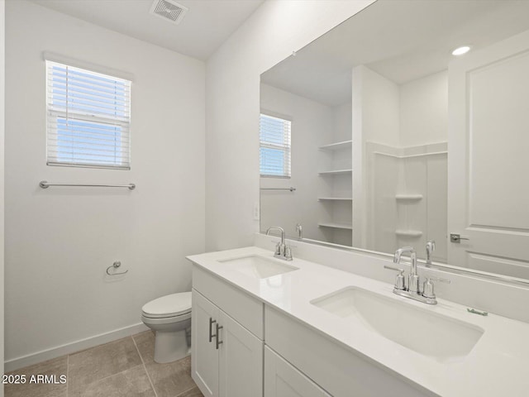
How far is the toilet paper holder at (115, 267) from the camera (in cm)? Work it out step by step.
Edge pixels: (105, 270), (128, 270)
Physical span ≈ 20.0 cm
Apparent span = 128 - 105 = 23 px
Focal length ≈ 250 px
Distance = focal length * physical span / apparent span = 250 * 20.0 / 23 = 217.4 cm
